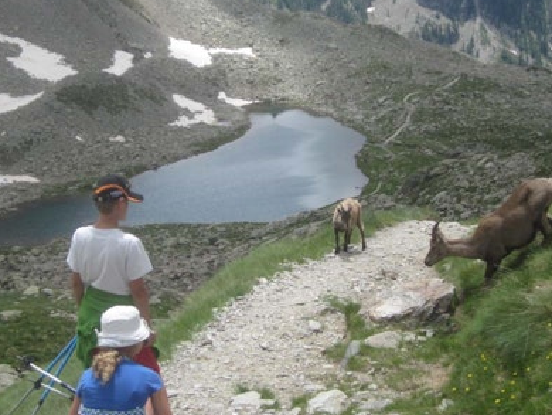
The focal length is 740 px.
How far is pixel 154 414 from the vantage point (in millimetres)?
9491

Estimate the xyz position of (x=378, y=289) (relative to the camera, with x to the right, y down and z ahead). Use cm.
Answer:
(262, 210, 1897)

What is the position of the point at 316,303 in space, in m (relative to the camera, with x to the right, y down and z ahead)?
(1.01, 2.41, 18.53)

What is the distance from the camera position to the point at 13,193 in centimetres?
7737

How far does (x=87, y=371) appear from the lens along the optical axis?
30.8 feet

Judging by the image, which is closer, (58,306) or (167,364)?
(167,364)

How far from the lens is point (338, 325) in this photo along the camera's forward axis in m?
17.2

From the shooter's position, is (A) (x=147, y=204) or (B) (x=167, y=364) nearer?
(B) (x=167, y=364)

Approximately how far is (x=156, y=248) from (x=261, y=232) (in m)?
8.65

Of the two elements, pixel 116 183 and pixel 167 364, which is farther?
pixel 167 364

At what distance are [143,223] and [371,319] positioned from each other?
5798 centimetres

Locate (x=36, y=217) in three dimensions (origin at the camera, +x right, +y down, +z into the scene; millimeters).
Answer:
(-23399, 970, 72160)

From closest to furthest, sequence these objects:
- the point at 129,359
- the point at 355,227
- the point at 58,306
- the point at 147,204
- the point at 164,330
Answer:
the point at 129,359 < the point at 164,330 < the point at 355,227 < the point at 58,306 < the point at 147,204

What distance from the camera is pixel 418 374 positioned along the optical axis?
42.9 ft

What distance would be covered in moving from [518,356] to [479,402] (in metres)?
0.97

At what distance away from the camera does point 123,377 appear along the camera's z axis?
357 inches

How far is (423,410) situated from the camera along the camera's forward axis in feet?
37.4

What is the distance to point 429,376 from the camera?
12.9 meters

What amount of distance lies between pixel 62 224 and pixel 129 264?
62770 mm

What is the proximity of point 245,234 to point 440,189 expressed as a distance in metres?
16.5

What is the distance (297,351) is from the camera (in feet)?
52.4

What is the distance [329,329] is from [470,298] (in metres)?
3.44

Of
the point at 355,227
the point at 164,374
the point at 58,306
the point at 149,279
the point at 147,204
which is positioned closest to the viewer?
the point at 164,374
